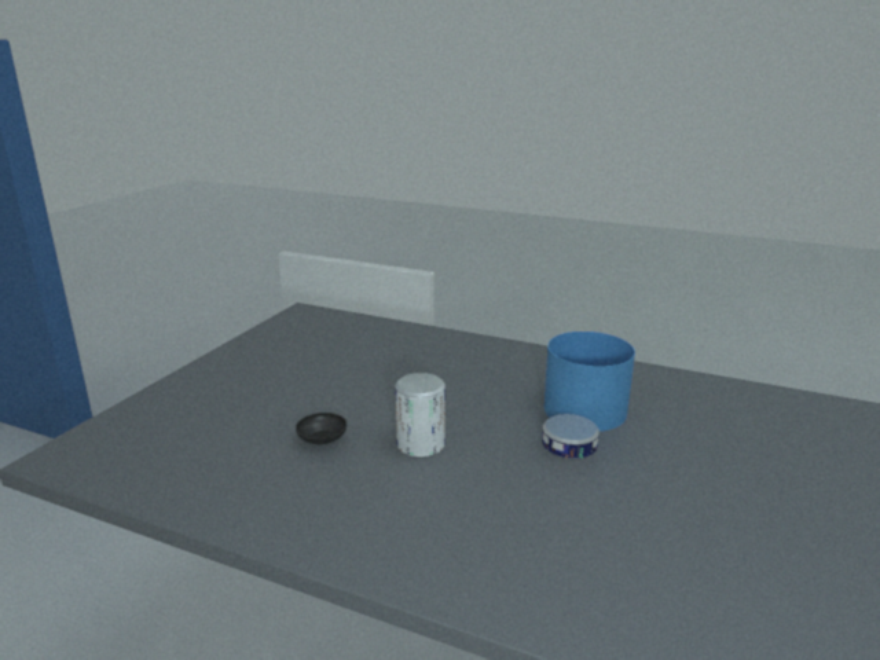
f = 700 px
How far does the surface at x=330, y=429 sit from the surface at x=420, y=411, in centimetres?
About 18.4 cm.
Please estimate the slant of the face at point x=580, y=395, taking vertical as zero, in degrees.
About 0 degrees.
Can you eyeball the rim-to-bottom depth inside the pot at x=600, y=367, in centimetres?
About 10.9 cm.
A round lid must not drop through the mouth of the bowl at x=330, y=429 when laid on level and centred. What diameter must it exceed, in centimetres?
About 7.6 cm.
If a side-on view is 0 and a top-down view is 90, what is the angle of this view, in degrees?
About 23 degrees.
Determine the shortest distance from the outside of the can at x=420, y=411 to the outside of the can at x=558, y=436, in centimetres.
About 15.1 cm.
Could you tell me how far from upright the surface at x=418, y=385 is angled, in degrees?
About 90 degrees.
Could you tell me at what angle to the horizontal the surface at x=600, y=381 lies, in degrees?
About 90 degrees.
